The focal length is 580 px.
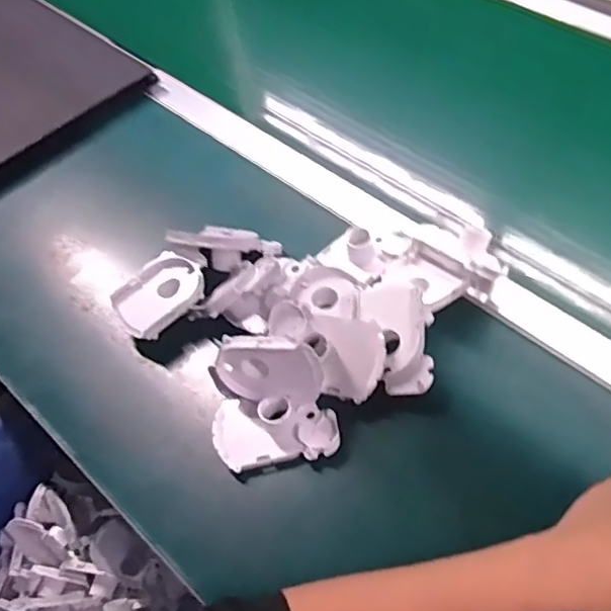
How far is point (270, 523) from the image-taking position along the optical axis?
0.457 meters

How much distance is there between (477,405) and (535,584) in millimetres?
178

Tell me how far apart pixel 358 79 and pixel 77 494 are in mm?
1140

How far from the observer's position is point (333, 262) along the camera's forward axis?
59.3cm

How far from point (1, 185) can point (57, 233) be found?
0.090 m

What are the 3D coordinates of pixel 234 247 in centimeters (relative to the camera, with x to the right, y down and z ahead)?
(-6.4, -5.0, 60.0)

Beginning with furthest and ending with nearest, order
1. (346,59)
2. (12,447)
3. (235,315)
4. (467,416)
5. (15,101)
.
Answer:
1. (346,59)
2. (15,101)
3. (12,447)
4. (235,315)
5. (467,416)

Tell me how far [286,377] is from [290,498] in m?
0.100

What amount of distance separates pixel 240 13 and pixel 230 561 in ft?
4.326

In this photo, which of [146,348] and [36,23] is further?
[36,23]

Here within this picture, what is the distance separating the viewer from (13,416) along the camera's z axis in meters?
0.741

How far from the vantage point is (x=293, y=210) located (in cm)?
80.4

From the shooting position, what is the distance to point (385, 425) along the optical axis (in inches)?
18.50

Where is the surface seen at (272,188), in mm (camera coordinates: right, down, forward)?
(-35, -142, 811)

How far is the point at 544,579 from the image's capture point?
0.305 meters

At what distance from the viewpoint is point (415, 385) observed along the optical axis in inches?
18.71

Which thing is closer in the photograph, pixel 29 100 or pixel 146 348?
pixel 146 348

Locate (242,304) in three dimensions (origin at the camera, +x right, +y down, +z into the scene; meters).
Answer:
(-0.054, 0.005, 0.564)

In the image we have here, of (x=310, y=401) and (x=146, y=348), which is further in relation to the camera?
(x=146, y=348)

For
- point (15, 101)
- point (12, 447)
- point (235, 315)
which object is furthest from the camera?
point (15, 101)

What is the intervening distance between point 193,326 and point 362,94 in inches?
42.48

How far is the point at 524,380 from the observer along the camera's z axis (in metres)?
0.478

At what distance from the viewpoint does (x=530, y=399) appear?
0.467 m
